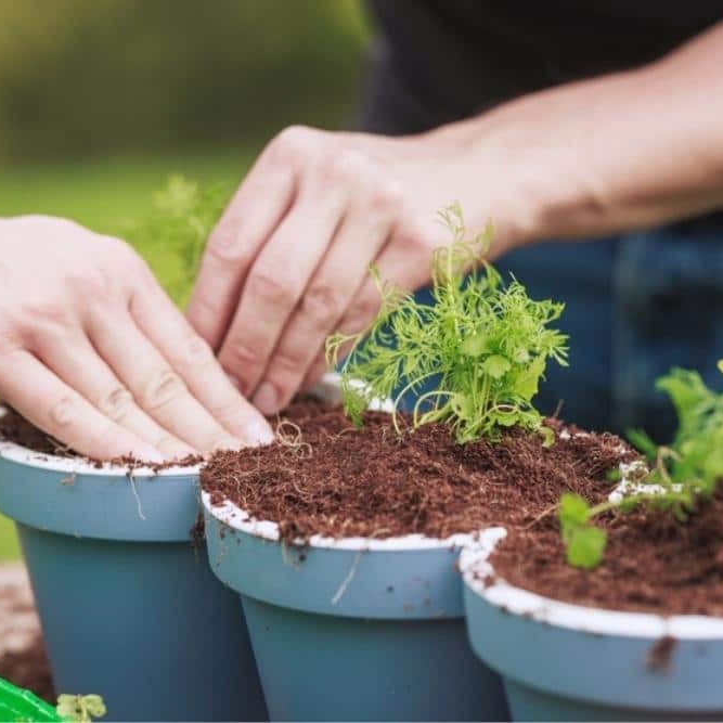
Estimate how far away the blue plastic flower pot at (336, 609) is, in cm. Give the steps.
Edge pixels: (204, 540), (474, 540)
True span: about 9.3 cm
Span in pixels = 474 - 204 = 270 px
Focal length: about 2500 px
Distance from the camera = focal length * true span / span in pixels = 2500 * 9.3 / 270 = 86.1 cm
